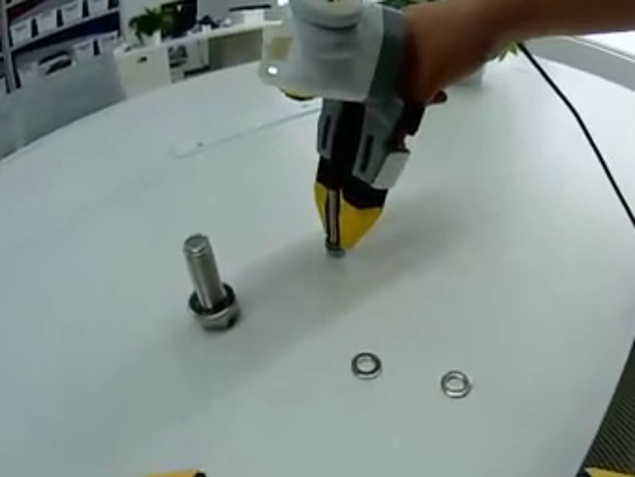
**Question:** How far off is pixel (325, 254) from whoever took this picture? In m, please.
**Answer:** 0.335 m.

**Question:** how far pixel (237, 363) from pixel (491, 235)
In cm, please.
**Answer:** Close to 25.5 cm.

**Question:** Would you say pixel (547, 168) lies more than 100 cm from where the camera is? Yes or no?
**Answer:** no

